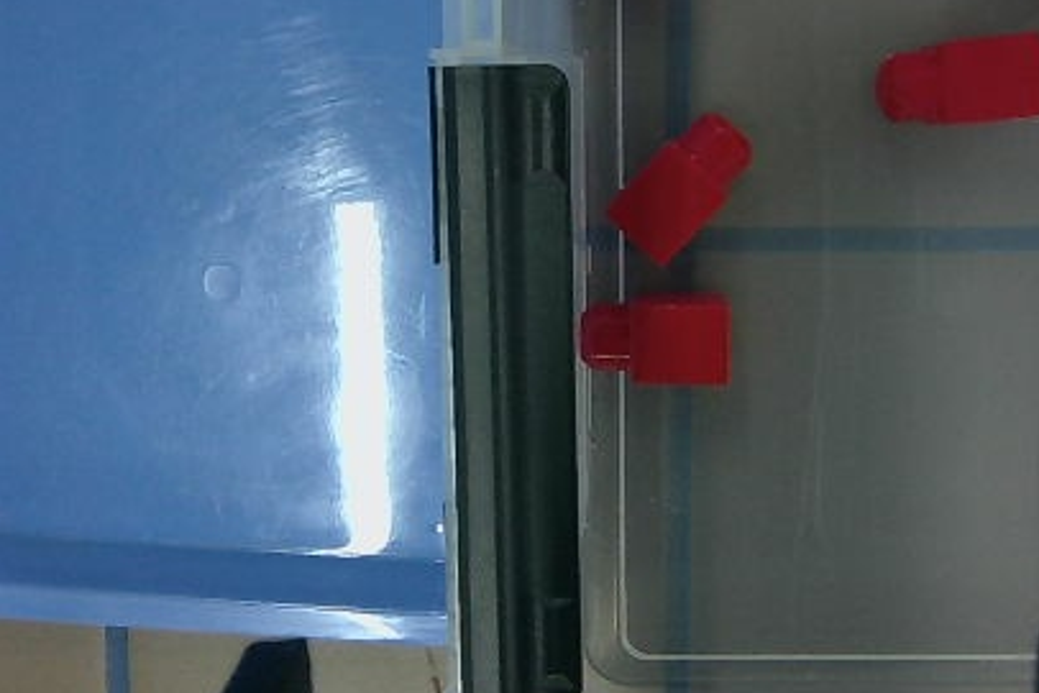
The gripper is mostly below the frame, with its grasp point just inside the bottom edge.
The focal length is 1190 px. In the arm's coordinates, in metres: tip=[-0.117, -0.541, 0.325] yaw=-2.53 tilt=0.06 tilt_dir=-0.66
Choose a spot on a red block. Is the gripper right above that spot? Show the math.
Red block: at (666, 338)
Going straight down, the gripper lands at: (628, 342)
Offset right in the image ≈ 0.014 m
Offset up in the image ≈ 0.001 m
Image right, in the arm's axes = (cos(yaw), sin(yaw)) = (cos(-2.53), sin(-2.53)) = (-0.819, -0.574)
Image up, in the arm's axes = (-sin(yaw), cos(yaw)) = (0.574, -0.819)
Move = offset right · image right + offset up · image up = 0.014 · (-0.819, -0.574) + 0.001 · (0.574, -0.819) = (-0.011, -0.009) m
New position = tip + move = (-0.117, -0.541) + (-0.011, -0.009) = (-0.128, -0.550) m
Length of the move = √((-0.011)² + (-0.009)²) = 0.014 m
Lined up (within 0.02 m)? 0.014 < 0.02, so yes
